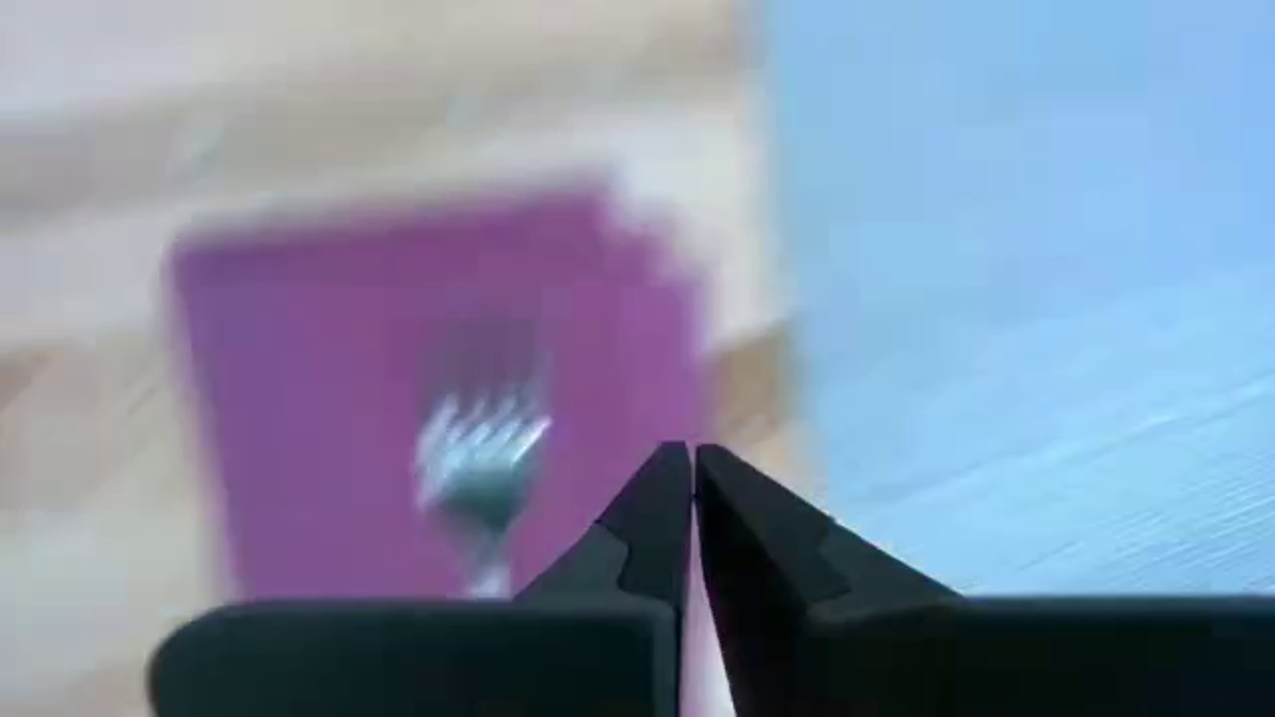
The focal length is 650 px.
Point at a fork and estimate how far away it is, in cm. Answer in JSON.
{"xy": [485, 427], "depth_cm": 18.2}
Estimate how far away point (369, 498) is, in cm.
17.5
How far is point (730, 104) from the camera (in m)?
0.196
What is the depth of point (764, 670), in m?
0.071
